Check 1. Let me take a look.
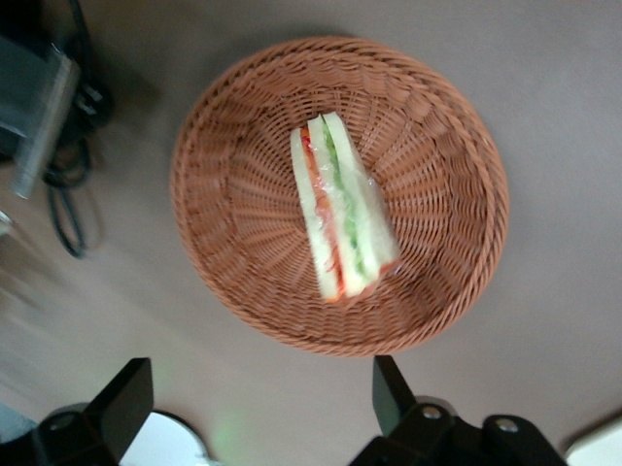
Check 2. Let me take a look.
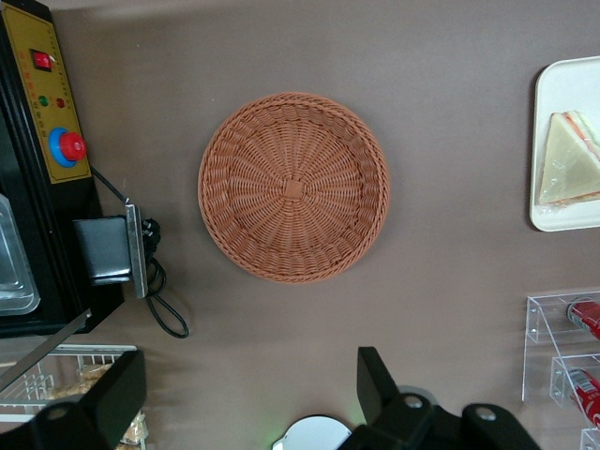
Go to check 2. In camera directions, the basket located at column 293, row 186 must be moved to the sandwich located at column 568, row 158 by 0.44m right, 0.04m up and 0.01m back.
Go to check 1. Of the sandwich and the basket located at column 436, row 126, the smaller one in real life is the sandwich.
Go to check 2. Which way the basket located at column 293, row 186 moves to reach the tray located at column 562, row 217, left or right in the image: right.
